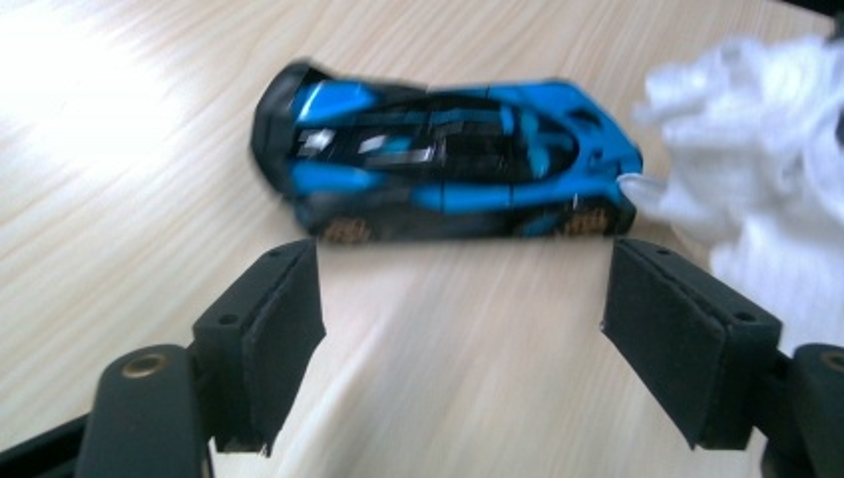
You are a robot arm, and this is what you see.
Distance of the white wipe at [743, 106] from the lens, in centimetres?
The camera is separated from the white wipe at [743, 106] by 9.7 centimetres.

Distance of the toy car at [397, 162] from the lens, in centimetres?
The camera is separated from the toy car at [397, 162] by 14.9 centimetres.

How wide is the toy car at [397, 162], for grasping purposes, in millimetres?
The toy car at [397, 162] is approximately 56 millimetres in width.

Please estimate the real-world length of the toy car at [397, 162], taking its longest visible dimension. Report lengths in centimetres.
The longest side of the toy car at [397, 162] is approximately 13.4 centimetres.

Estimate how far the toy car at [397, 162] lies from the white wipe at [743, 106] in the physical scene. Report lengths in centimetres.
The actual distance between the white wipe at [743, 106] and the toy car at [397, 162] is close to 9.7 centimetres.

